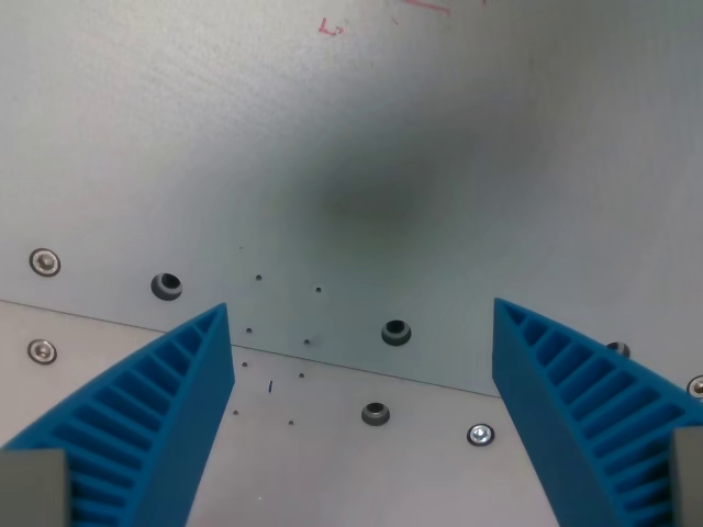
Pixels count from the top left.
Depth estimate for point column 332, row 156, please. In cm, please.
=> 36.6 cm
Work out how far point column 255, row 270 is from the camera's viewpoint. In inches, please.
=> 15.4 in
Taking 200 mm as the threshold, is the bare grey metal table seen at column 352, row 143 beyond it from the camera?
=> yes
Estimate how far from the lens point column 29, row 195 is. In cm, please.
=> 37.4 cm
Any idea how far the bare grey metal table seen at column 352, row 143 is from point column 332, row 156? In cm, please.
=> 1.3 cm
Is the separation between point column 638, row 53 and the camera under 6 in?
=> no
